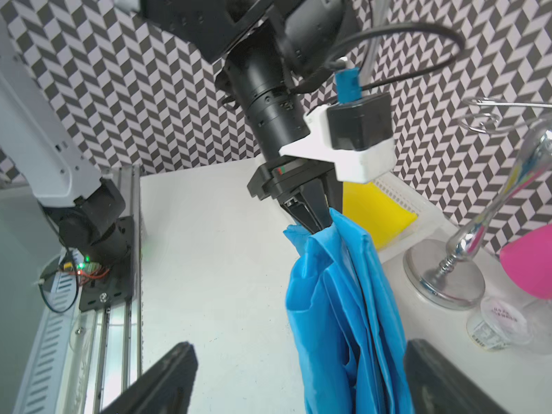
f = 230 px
- pixel (181, 224) vs pixel (223, 389) closest: Pixel (223, 389).
- point-to-point distance pixel (87, 318)–pixel (223, 389): 23.9 cm.
- deeper object, pixel (467, 150) vs pixel (272, 74): Pixel (467, 150).
